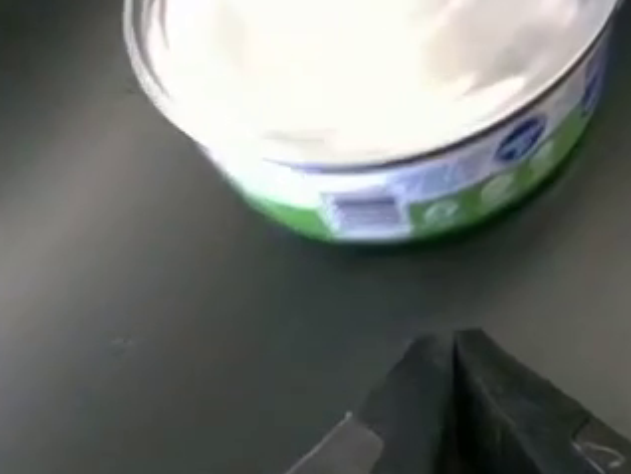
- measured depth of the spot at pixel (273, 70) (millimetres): 101
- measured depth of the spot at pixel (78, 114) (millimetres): 148
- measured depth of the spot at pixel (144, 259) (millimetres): 129
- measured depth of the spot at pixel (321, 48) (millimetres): 100
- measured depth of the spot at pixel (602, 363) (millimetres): 97
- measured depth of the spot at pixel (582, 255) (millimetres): 105
